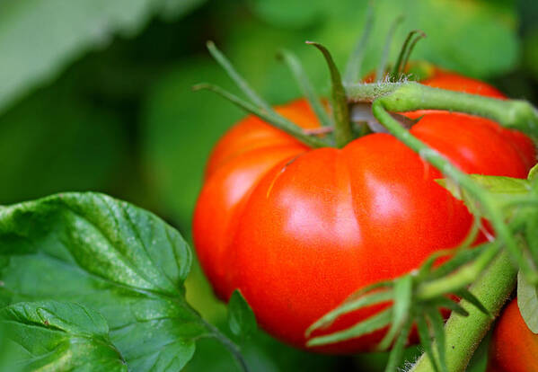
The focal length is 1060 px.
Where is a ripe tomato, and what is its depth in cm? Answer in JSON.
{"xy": [336, 213], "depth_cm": 25.2}
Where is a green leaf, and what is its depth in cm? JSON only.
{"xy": [241, 315], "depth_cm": 26.3}
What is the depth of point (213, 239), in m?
0.29
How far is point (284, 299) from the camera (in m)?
0.26
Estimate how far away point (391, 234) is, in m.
0.25
